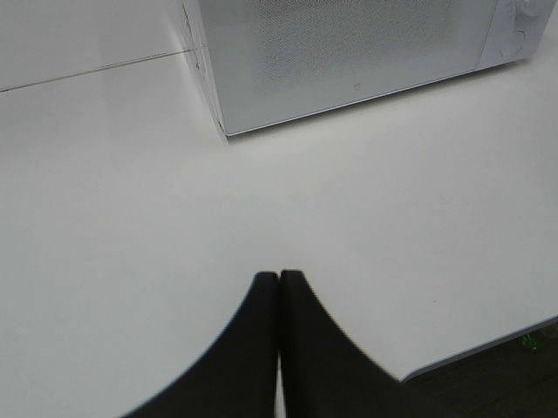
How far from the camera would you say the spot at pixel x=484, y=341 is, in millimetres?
354
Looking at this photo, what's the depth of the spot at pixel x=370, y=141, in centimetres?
52.4
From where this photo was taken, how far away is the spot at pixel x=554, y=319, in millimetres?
368
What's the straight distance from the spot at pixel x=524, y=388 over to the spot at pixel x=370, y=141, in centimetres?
94.4
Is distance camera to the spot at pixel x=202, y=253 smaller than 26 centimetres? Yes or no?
No
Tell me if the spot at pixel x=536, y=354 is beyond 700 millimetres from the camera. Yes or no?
Yes
